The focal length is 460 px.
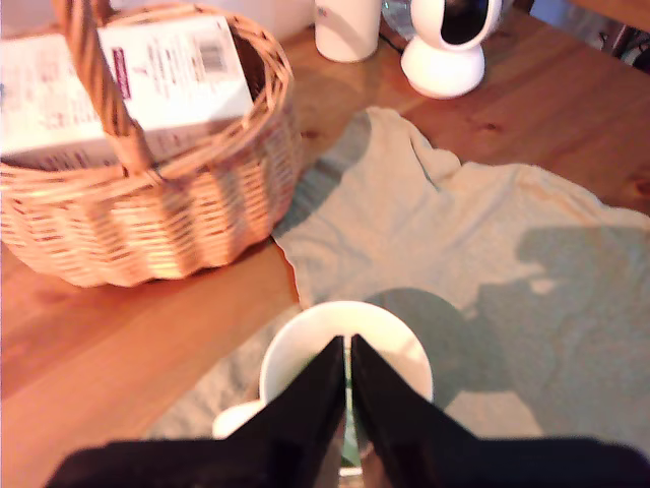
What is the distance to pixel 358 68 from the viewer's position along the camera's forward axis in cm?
49.4

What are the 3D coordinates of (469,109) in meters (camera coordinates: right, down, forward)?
(0.140, -0.137, 0.455)

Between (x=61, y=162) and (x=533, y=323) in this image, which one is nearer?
(x=61, y=162)

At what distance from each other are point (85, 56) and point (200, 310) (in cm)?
18.7

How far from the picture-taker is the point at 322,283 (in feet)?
1.092

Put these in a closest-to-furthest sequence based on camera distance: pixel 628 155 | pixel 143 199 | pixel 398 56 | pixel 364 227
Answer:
pixel 143 199 < pixel 364 227 < pixel 628 155 < pixel 398 56

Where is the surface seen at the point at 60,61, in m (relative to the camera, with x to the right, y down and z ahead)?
(-0.164, -0.114, 0.282)

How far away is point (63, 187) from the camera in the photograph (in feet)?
0.776

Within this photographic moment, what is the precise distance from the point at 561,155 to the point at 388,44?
22.8 centimetres

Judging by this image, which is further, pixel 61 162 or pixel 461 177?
pixel 461 177

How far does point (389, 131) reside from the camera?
1.344 feet

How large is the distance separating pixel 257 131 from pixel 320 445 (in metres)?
0.218

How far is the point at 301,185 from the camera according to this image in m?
0.389

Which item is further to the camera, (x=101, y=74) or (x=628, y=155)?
(x=628, y=155)

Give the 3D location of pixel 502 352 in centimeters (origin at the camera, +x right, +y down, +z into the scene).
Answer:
(11.5, 6.9, 30.4)

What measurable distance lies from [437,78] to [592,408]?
12.42 inches

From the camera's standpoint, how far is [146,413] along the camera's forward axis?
0.284 m

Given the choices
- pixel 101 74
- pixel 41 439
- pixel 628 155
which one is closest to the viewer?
pixel 101 74

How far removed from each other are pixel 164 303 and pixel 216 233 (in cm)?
7.3

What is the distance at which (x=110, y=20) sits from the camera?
31.3cm

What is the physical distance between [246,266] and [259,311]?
0.040 meters

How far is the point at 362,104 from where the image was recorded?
1.507ft

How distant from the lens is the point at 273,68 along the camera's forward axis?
0.986ft
